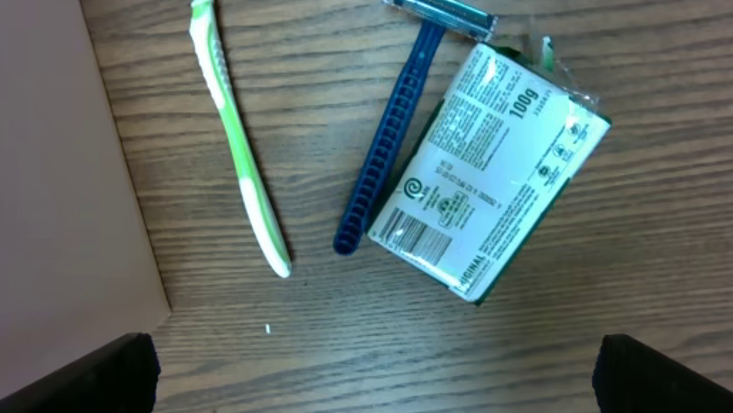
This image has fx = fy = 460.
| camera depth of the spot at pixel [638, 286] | 20.2 centimeters |
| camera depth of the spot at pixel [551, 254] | 20.3 centimeters |
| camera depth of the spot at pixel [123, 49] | 20.3 centimeters |
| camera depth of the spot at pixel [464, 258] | 17.9 centimeters |
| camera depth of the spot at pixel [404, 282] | 21.5 centimeters |
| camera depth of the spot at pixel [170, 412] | 25.0 centimeters |
